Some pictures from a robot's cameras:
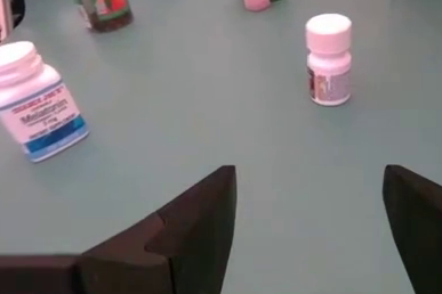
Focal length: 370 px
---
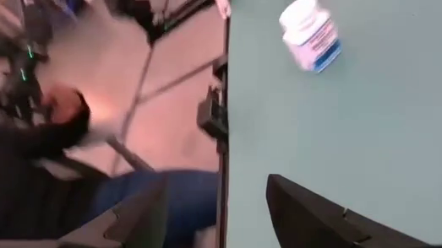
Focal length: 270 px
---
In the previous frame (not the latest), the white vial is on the left.
